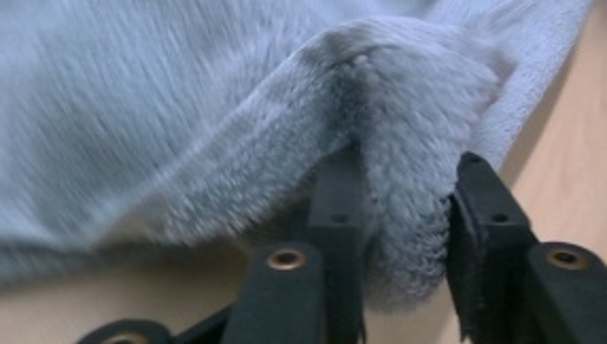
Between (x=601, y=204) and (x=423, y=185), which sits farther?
(x=601, y=204)

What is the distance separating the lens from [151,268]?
145 millimetres

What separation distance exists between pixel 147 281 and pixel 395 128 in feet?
0.312

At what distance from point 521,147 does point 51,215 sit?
207 millimetres

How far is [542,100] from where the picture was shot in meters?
0.258

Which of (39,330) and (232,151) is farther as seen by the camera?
(39,330)

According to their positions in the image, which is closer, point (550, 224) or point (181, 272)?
point (181, 272)

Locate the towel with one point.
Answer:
[226,83]

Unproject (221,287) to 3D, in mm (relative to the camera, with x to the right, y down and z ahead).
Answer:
(-26, 38, 155)

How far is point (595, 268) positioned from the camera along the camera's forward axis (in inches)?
2.45

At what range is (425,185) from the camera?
86 millimetres

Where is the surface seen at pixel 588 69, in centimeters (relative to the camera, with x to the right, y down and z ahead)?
(19.6, -7.1, 29.3)

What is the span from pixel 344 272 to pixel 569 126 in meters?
0.232

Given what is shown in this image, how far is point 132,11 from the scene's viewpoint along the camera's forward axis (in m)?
0.151

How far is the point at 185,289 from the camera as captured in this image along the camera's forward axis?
147 millimetres

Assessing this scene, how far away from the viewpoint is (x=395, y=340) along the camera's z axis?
0.513 feet

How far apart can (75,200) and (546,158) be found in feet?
0.694

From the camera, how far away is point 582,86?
277 millimetres
